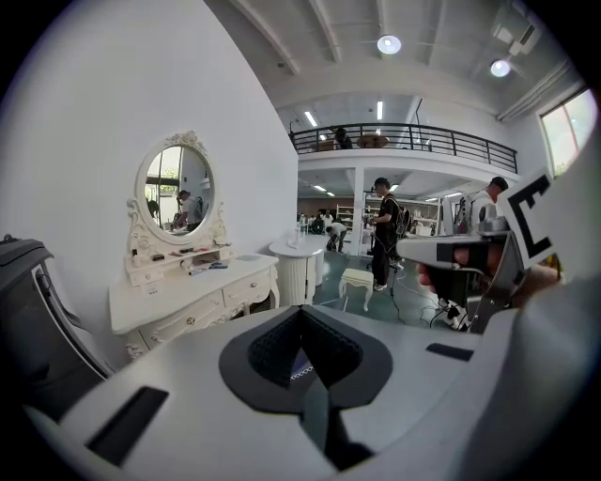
Please tell me the depth of pixel (275, 192) as seen from the camera. A rough figure will do.

About 163 centimeters.

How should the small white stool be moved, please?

Lift it by the seat, without dragging.

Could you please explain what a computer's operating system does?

It manages the computer's hardware and lets other programs run on it.

How far into the scene is pixel (237, 281), counting from the camera? A rough figure will do.

About 70 centimeters.

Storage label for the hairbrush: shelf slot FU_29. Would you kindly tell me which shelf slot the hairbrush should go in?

The hairbrush should go in shelf slot FU_29.

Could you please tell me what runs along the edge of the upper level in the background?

It is a dark railing with horizontal bars.

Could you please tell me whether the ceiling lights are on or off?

They are on.

Report the point-to-point distance between pixel (275, 192) and the desk near (193, 297). A rough figure will do.

About 141 centimeters.

